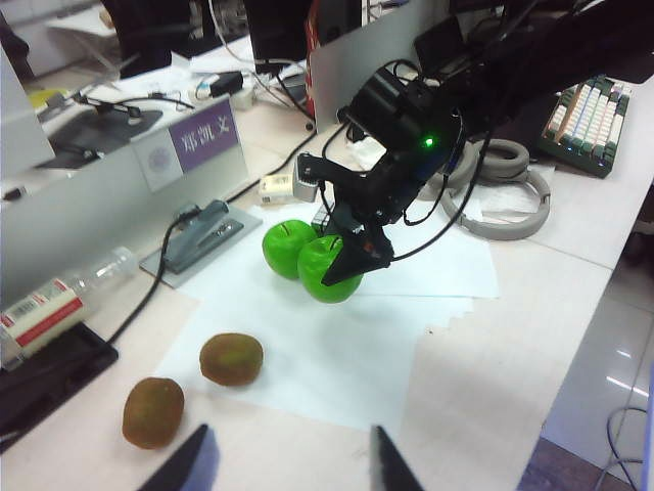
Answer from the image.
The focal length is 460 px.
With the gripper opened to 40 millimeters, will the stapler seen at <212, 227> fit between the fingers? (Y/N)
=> N
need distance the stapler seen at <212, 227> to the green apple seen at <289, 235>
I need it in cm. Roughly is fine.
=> about 15 centimeters
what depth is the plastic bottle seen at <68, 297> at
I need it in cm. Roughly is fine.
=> about 59 centimeters
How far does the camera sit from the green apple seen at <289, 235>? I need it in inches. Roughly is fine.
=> about 25 inches
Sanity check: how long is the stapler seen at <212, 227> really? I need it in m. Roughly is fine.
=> about 0.12 meters
